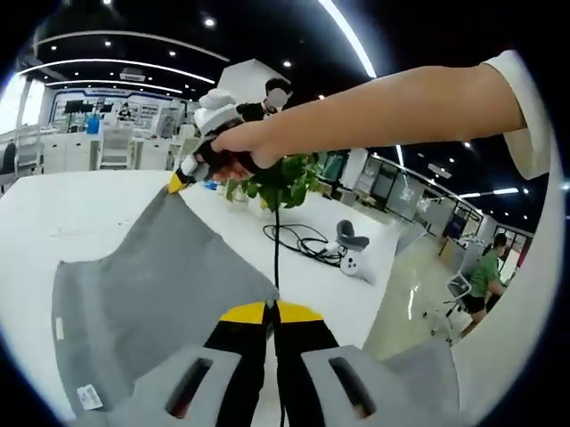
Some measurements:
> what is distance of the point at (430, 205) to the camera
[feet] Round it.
17 feet.
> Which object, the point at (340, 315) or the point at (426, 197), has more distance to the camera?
The point at (426, 197).
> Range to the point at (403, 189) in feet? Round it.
18 feet.
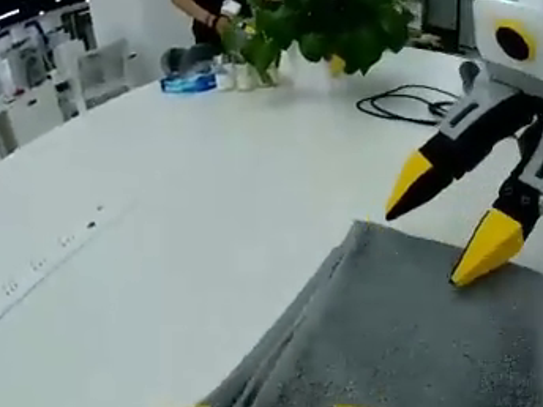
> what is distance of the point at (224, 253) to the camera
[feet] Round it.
1 foot.
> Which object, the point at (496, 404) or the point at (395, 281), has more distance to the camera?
The point at (395, 281).
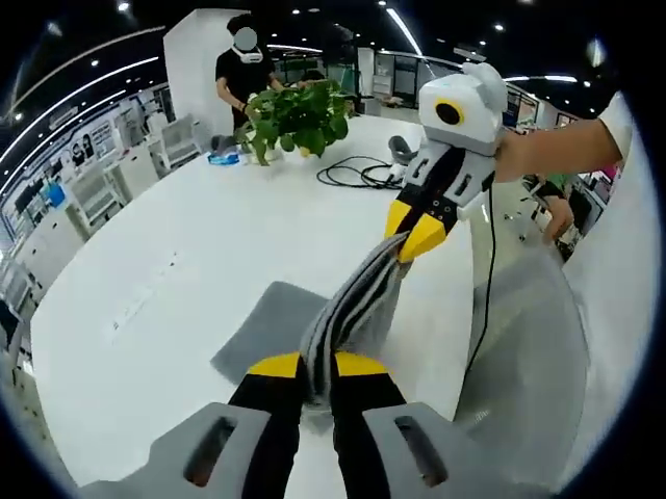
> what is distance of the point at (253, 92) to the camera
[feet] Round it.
4 feet.
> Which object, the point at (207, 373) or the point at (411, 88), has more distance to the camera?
The point at (411, 88).
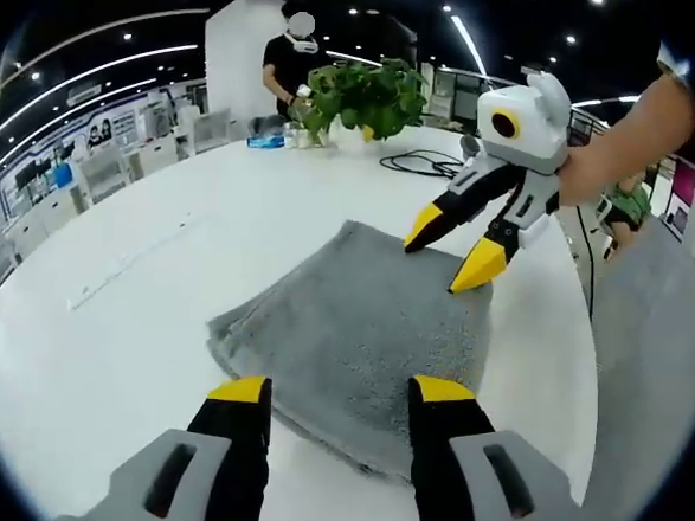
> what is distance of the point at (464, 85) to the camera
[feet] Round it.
16 feet.
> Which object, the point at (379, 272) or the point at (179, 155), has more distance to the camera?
The point at (179, 155).
